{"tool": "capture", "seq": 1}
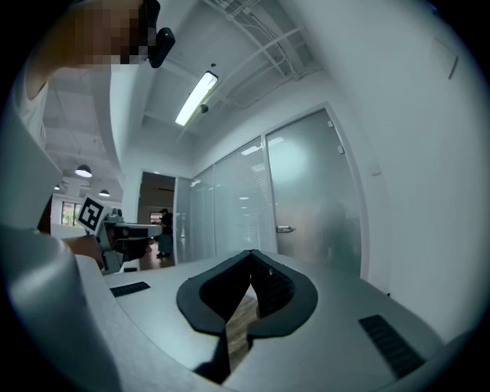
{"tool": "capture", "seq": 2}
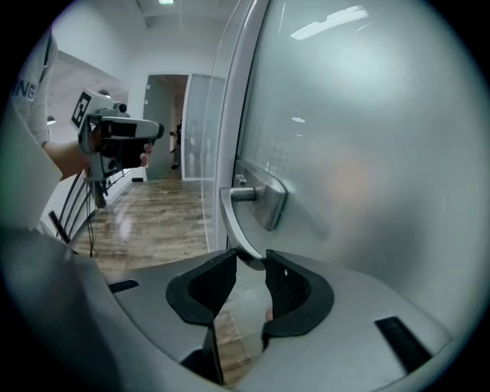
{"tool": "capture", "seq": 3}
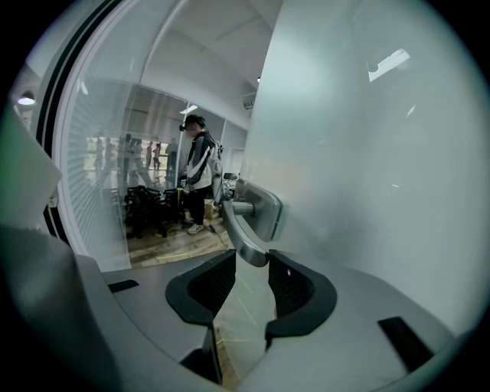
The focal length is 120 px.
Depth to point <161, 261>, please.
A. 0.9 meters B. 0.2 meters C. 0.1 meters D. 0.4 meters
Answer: A
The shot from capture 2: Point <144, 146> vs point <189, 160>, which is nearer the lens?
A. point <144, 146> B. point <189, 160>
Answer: A
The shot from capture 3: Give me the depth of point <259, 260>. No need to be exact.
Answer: 0.1 meters
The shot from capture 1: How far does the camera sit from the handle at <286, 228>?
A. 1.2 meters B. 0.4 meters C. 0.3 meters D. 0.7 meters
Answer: A
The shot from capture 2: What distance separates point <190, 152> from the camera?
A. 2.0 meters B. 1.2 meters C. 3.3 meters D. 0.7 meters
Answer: A
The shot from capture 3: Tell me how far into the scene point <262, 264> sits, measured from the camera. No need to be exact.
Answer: 0.1 meters
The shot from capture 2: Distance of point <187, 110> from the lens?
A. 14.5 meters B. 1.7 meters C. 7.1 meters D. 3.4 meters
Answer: B
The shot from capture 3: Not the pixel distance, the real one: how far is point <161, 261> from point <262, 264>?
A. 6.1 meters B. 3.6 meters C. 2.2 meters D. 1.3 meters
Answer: D
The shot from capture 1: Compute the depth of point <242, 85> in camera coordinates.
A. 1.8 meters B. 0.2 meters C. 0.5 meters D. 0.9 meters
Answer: A
